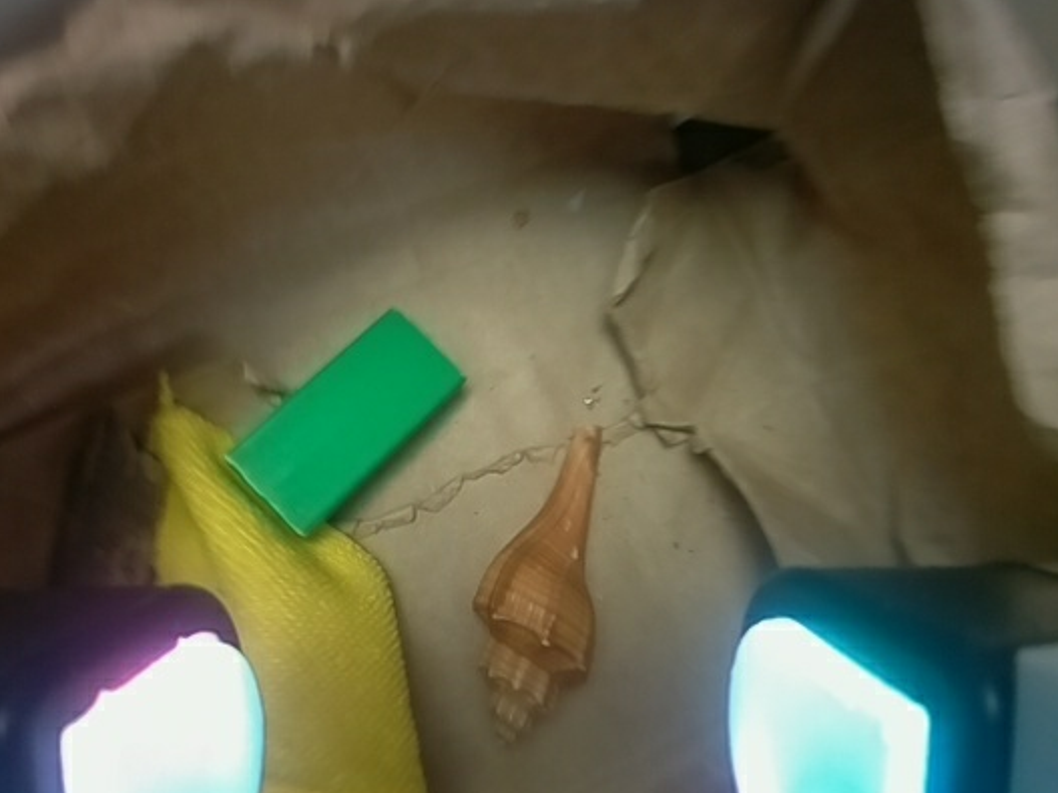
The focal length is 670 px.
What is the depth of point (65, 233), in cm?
14.0
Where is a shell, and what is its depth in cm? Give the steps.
Location: (535, 605)
Endpoints: (483, 582), (585, 585)
Span in the image = sqrt((585 - 483)**2 + (585 - 582)**2) = 102 px
Actual span ~ 2.6 cm
Depth = focal length * actual span / span in the image = 670 * 2.6 / 102 = 17.1 cm
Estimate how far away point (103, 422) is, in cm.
17.4
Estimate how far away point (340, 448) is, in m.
0.171
